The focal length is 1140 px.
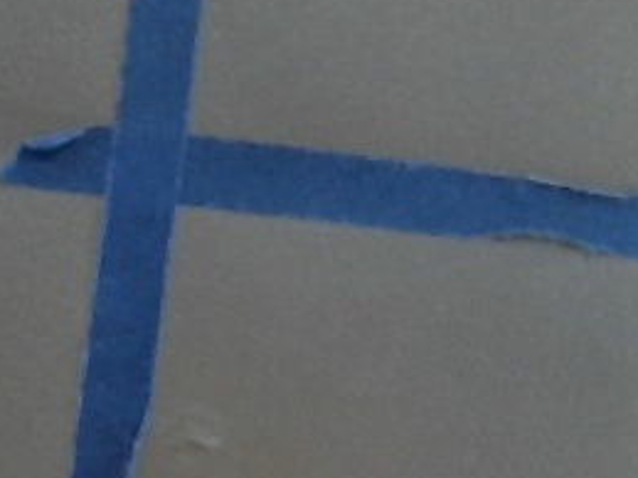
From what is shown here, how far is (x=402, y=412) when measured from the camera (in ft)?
0.54

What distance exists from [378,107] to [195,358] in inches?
1.71

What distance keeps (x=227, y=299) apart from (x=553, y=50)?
58mm

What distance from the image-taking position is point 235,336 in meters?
0.16

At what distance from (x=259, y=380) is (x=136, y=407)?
0.02 m

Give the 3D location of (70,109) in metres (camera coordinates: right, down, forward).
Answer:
(-0.034, -0.018, 0.152)

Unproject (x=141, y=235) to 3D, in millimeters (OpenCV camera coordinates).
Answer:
(-24, -1, 155)

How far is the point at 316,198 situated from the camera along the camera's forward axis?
161 millimetres

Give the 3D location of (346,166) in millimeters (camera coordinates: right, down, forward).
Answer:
(4, -10, 161)

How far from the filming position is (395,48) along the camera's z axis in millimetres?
163

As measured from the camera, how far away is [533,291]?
168mm

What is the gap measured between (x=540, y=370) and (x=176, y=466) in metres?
0.05

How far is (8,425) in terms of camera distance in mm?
150

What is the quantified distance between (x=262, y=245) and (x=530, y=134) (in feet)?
0.14

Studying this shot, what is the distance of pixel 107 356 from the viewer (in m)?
0.15

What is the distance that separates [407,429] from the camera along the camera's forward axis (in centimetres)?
16.4

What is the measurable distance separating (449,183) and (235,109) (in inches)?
1.27

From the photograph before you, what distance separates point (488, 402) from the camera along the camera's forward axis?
0.17m
